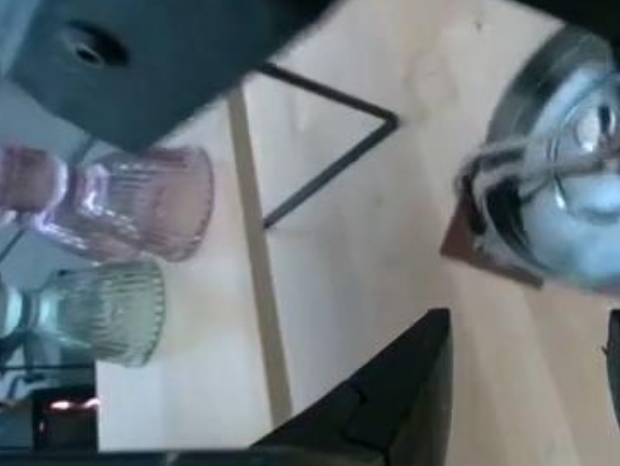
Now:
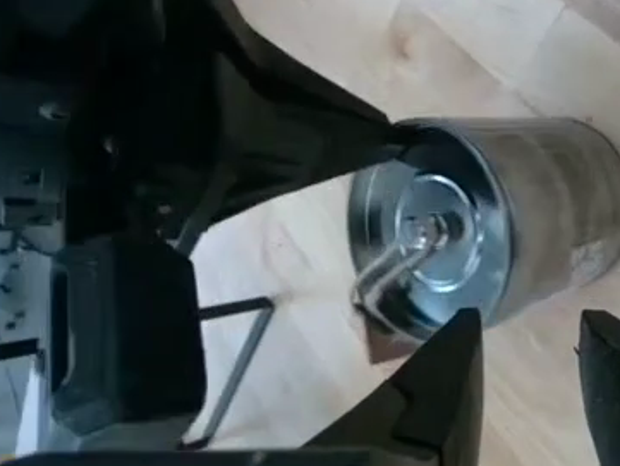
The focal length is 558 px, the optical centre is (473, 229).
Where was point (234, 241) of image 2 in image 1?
[380, 48]
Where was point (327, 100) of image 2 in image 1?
moved
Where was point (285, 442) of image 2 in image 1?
[355, 249]
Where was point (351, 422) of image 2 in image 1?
on the gripper
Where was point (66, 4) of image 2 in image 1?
out of view
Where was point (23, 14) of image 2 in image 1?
out of view
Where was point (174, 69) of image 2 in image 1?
out of view
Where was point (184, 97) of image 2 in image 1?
out of view
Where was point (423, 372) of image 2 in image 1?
on the gripper
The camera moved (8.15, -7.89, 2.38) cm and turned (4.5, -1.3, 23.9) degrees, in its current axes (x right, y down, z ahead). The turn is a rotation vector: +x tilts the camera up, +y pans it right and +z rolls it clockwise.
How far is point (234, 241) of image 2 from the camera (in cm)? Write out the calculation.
Match in image 1: (380, 48)
Lens distortion: small
Without the rotation = (380, 48) rotated by (-4.5, 1.3, -23.9) degrees = (339, 144)
Parallax in x = 339 - 234 = 105 px
Pixels from centre = 339 - 473 = -134 px
Depth = (focal length * move right - pixels from centre * move ahead) / parallax = (558 * 8.15 - (-134) * 2.38) / 105 = (4547.7 - (-318.92)) / 105 = 4866.62 / 105 = 46.3 cm
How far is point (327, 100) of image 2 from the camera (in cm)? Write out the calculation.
Match in image 1: it moved, so can't triangulate
Depth by eye: about 17.2 cm
